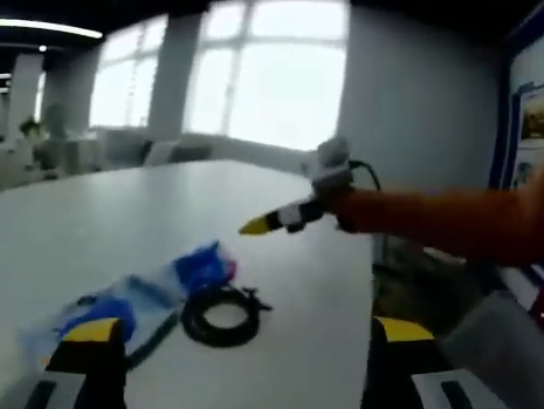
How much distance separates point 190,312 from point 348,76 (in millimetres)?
2341

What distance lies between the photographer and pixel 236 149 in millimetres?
2592

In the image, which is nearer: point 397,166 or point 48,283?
point 48,283

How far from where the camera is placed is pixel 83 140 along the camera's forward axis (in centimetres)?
231.3

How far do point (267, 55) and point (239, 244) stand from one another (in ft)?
7.831

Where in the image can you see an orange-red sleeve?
(447, 222)

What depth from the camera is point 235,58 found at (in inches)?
94.52

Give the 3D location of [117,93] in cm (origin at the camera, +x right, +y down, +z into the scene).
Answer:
(-236.3, -180.5, 307.5)

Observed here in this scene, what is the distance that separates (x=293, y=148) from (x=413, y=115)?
1.219m

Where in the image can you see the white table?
(2, 247)

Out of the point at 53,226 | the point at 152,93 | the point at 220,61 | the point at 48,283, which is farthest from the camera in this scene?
the point at 152,93

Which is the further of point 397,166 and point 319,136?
point 319,136

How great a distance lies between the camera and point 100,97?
3.231 meters

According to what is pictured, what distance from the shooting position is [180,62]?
8.567 ft

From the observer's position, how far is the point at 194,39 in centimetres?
248.3

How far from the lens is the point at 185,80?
2.629 meters

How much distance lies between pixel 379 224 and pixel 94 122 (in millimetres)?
4673

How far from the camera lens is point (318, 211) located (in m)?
0.340

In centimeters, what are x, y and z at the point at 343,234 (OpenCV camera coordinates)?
(22.9, 9.4, 76.7)

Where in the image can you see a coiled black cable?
(221, 319)
